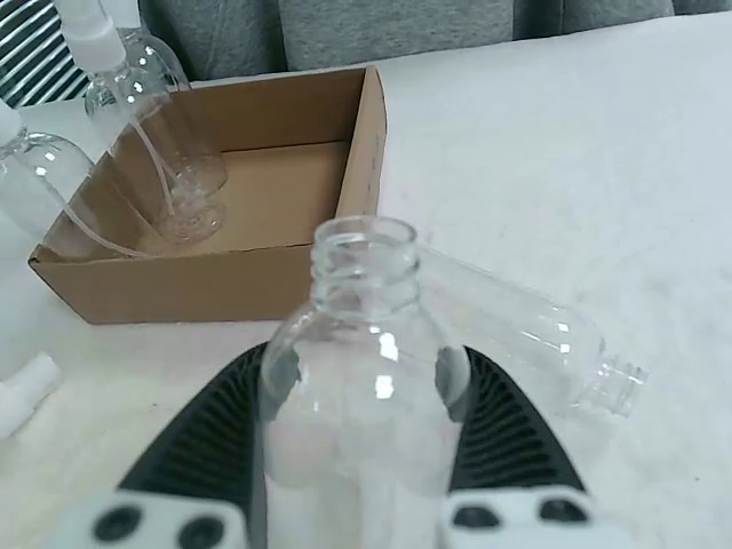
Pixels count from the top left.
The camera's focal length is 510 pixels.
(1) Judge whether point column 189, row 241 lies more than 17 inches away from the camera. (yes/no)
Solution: No
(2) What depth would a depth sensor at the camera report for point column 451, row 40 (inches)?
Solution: 16.5
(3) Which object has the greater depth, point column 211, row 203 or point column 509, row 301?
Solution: point column 211, row 203
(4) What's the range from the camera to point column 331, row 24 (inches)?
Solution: 16.4
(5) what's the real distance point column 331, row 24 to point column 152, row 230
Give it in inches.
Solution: 8.9
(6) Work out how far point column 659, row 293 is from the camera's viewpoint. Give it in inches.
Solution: 9.1
